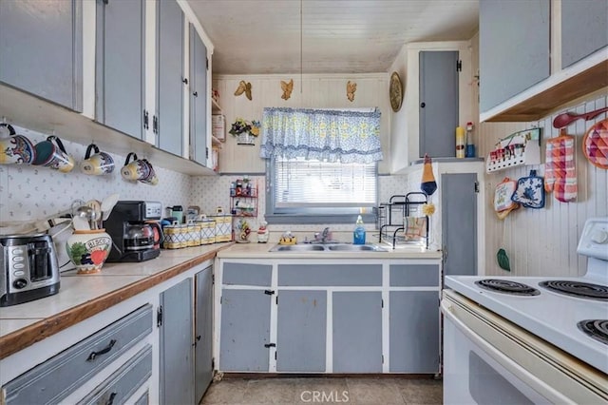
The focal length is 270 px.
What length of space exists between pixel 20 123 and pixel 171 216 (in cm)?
121

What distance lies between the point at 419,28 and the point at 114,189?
7.81ft

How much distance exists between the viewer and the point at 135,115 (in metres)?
1.30

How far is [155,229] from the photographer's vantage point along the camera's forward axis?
1549 mm

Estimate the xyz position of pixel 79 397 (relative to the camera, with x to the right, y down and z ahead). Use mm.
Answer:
(-623, 541, 755)

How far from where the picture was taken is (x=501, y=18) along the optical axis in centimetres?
134

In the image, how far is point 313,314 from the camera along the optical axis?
1.89m

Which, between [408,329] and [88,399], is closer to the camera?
[88,399]

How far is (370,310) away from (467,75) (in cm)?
199

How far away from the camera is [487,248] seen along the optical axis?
1.98 meters

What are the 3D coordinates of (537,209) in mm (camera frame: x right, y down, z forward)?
(1296, 40, 1515)

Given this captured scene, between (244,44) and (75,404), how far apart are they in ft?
7.86

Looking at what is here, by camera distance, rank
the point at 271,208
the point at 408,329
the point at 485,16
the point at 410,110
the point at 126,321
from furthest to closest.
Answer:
the point at 271,208 → the point at 410,110 → the point at 408,329 → the point at 485,16 → the point at 126,321

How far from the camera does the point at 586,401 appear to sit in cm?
58

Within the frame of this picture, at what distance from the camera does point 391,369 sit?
6.18 feet

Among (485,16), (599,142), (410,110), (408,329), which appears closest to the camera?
(599,142)

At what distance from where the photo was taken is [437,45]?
2.20 meters

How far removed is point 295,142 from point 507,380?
7.27 ft

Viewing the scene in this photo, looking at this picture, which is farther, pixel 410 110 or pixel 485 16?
pixel 410 110

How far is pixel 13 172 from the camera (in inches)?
42.1

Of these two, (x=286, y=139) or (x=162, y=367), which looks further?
(x=286, y=139)

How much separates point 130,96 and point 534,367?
5.79 feet

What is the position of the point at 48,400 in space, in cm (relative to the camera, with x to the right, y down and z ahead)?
(-62, 48, 66)
